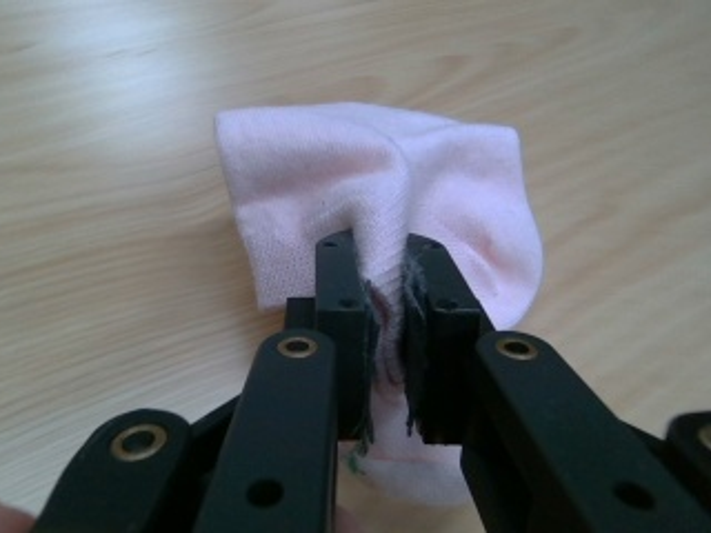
how far away is the small pink sock at 381,187 from the camera in this shot
4.1 inches
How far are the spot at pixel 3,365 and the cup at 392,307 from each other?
not in this picture
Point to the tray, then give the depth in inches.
no tray in view
